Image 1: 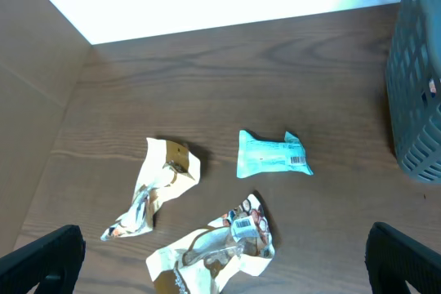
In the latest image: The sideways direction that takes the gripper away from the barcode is left.
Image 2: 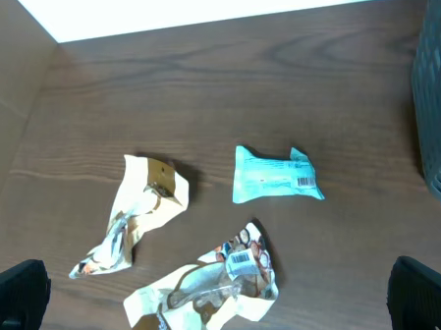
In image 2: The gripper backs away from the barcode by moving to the left.
